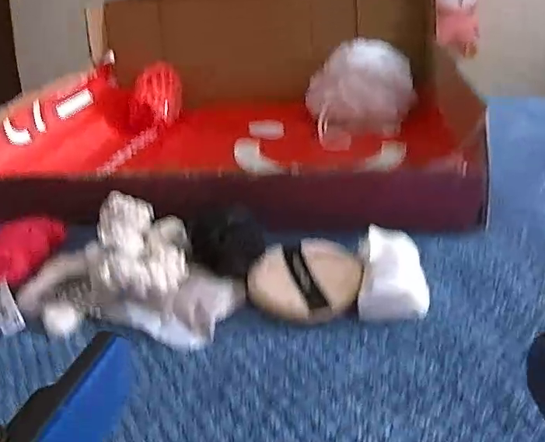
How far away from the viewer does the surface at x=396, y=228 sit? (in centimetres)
25.3 centimetres
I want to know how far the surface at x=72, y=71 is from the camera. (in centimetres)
140.2 centimetres
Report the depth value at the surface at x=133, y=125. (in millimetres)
454 millimetres
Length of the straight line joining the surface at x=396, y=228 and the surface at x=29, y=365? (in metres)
0.198 metres
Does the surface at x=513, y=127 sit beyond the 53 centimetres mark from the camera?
no
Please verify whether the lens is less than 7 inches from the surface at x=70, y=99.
no
